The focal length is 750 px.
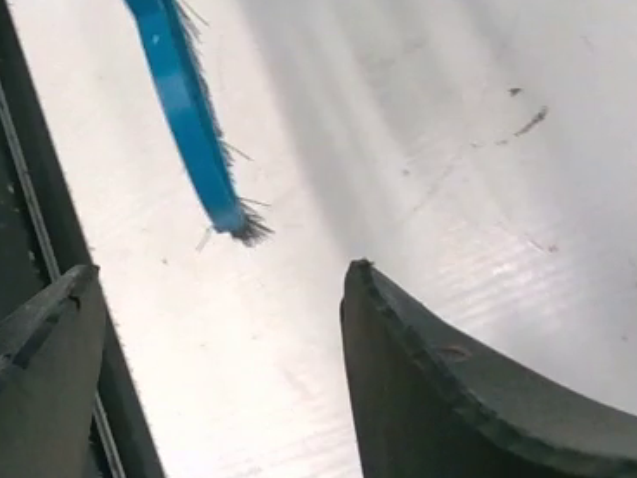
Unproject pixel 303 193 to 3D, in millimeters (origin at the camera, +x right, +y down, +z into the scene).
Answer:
(-9, -23, 367)

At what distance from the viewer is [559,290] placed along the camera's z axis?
0.33 metres

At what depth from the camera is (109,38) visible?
41.3 centimetres

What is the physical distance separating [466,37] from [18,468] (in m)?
0.31

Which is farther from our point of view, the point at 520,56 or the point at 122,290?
the point at 122,290

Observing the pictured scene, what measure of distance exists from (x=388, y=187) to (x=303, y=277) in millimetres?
59

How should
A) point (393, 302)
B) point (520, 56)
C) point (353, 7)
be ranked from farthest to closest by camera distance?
point (353, 7)
point (520, 56)
point (393, 302)

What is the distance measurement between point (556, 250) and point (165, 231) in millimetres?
191

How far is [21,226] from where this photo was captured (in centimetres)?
42.1

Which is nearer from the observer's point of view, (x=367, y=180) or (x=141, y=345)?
(x=367, y=180)

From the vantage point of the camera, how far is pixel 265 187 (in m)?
0.37

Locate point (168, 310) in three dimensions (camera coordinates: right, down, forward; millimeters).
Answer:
(-79, 37, 381)

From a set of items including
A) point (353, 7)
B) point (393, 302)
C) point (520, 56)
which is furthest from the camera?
point (353, 7)

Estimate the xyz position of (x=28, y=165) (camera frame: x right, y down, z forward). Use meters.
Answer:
(-0.177, -0.045, 0.431)

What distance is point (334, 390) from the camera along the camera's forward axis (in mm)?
352

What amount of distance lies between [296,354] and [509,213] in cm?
11.7

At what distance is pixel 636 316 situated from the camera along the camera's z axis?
12.55 inches

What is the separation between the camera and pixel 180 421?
0.37 m

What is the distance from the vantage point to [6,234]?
0.42 metres

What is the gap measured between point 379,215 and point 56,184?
0.19 metres

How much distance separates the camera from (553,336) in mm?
327

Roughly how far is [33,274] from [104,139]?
0.09 m

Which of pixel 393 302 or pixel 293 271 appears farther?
pixel 293 271
